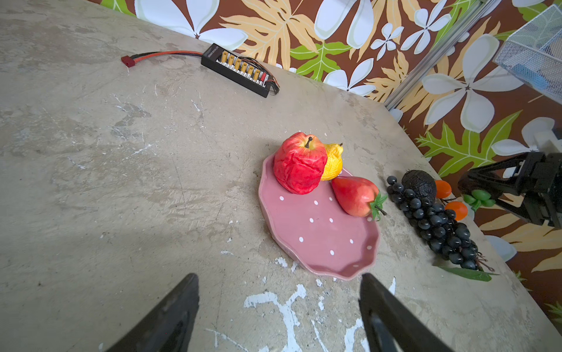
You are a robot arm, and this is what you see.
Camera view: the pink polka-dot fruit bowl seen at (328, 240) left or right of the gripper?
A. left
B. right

B

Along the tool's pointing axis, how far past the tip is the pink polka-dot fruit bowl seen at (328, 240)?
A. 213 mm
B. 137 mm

B

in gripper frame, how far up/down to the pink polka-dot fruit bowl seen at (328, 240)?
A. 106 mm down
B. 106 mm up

A

